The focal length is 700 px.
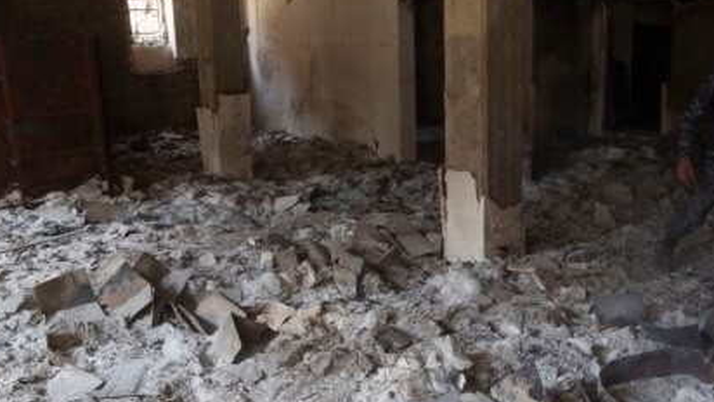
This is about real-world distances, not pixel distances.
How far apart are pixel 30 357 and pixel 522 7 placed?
3581 mm

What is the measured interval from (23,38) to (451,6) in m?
4.47

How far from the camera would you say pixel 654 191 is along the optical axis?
6.49 metres

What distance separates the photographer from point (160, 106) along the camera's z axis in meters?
11.8

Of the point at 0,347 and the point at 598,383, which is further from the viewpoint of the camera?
the point at 0,347

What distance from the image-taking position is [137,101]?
1154cm

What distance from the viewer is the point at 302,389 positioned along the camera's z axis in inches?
136

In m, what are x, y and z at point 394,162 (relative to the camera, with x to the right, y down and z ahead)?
(0.47, -0.49, 8.78)

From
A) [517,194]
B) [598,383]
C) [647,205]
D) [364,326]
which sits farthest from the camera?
[647,205]

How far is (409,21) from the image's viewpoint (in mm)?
8386

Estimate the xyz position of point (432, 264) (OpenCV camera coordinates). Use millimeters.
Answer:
(542, 451, 5019)

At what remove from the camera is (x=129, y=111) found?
11492mm

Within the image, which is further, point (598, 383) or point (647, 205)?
point (647, 205)

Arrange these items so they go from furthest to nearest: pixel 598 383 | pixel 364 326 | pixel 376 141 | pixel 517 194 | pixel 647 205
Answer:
pixel 376 141 → pixel 647 205 → pixel 517 194 → pixel 364 326 → pixel 598 383

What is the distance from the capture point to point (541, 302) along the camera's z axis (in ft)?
14.1

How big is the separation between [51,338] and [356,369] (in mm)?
1803

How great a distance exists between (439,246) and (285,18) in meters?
6.45

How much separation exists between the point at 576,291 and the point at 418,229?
156 centimetres

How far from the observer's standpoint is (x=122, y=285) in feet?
14.4

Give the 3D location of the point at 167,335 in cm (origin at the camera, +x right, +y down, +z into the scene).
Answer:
(-107, 76, 411)

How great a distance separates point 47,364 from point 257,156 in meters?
5.89

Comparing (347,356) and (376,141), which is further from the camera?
(376,141)

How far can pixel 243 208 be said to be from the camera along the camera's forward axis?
677cm
